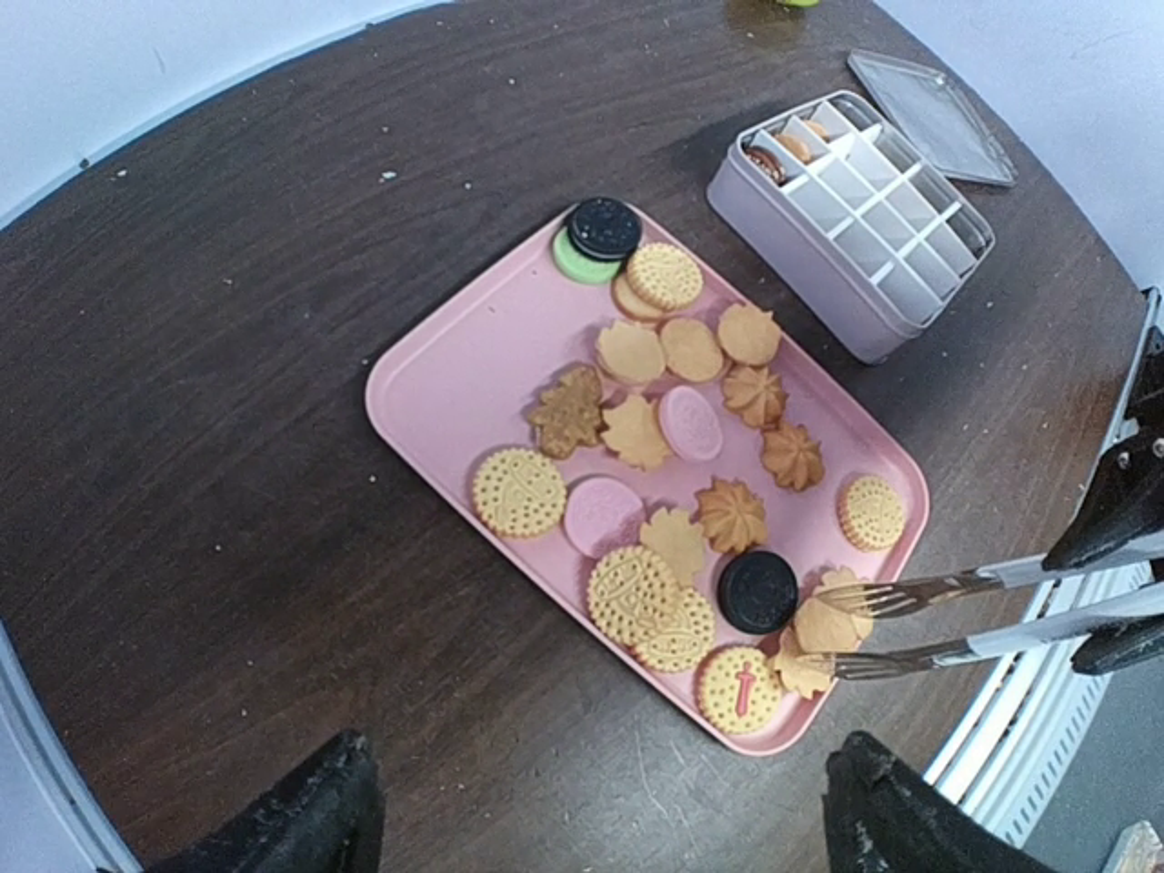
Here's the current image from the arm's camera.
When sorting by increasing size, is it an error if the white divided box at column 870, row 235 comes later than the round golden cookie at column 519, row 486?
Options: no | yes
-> no
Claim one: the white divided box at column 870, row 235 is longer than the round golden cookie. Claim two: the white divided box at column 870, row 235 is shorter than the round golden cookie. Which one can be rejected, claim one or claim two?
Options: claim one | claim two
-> claim two
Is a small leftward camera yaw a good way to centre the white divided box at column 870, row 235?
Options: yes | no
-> no
